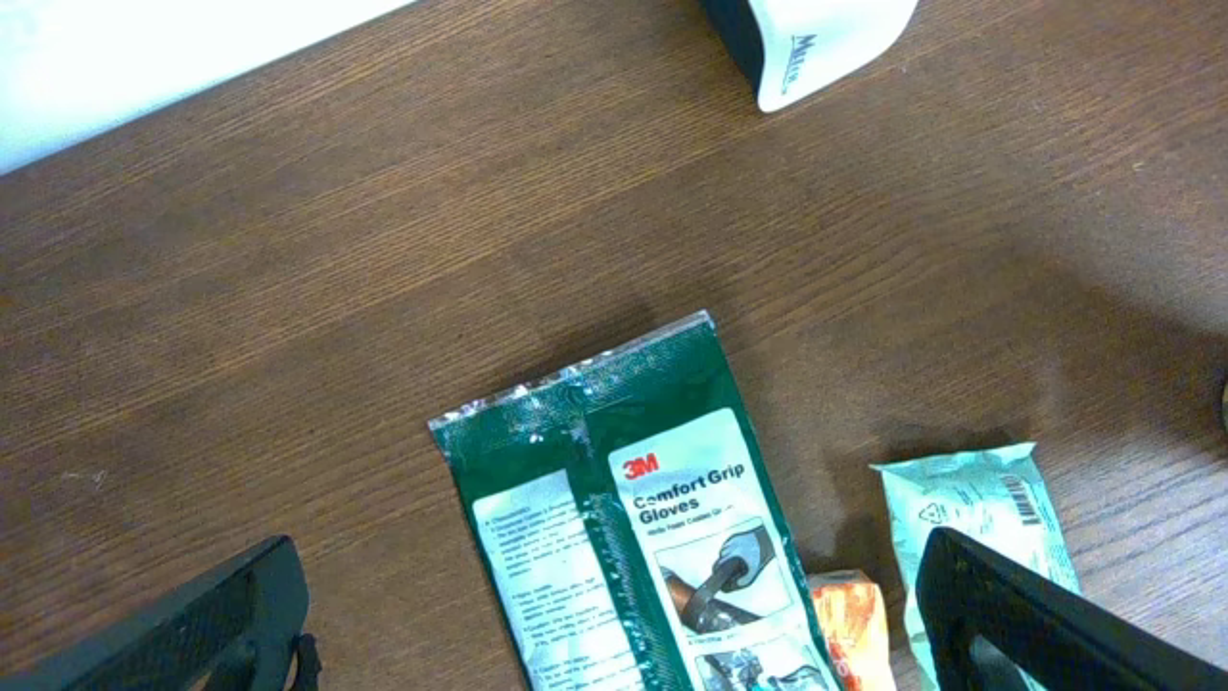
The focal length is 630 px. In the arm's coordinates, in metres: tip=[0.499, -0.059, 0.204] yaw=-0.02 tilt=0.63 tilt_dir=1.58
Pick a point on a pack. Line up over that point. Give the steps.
Pack: pixel (641, 563)
Going straight down, the gripper lands at: (620, 494)
Offset right in the image ≈ 0.010 m
Offset up in the image ≈ -0.030 m
Image right, in the arm's axes = (cos(yaw), sin(yaw)) = (cos(-0.02), sin(-0.02)) = (1.000, -0.020)
Image up, in the arm's axes = (-sin(yaw), cos(yaw)) = (0.020, 1.000)
Move = offset right × image right + offset up × image up = 0.010 × (1.000, -0.020) + (-0.030) × (0.020, 1.000) = (0.009, -0.030) m
Target = tip + move = (0.499, -0.059) + (0.009, -0.030) = (0.508, -0.089) m
Length of the move = √(0.009² + (-0.030)²) = 0.031 m
Lined up already (within 0.02 m)? 0.031 ≥ 0.02, so no
